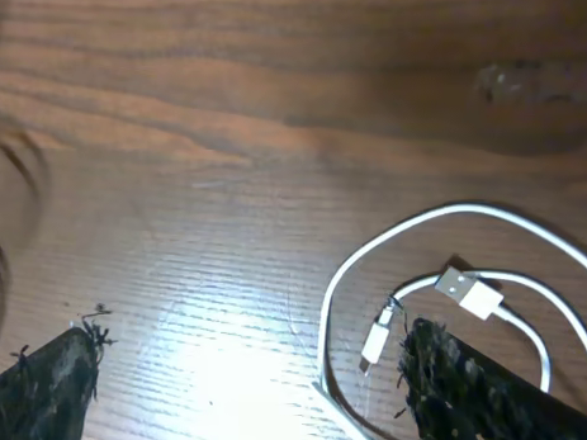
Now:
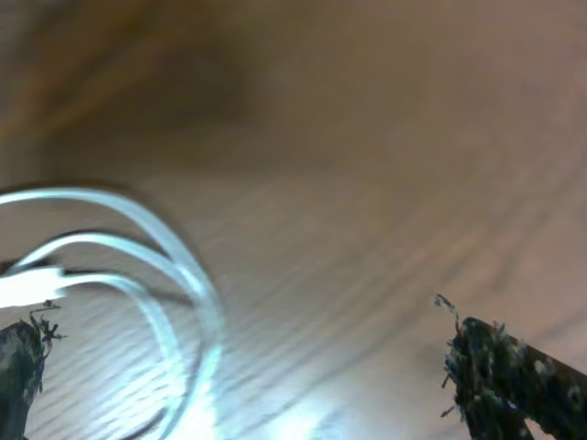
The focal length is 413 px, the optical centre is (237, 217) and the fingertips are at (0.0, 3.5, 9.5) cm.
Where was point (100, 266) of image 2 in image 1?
[531, 320]
